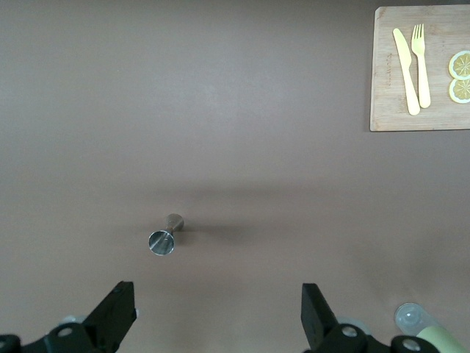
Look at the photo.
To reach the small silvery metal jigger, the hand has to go left.
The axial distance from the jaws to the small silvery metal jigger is 35.1 centimeters.
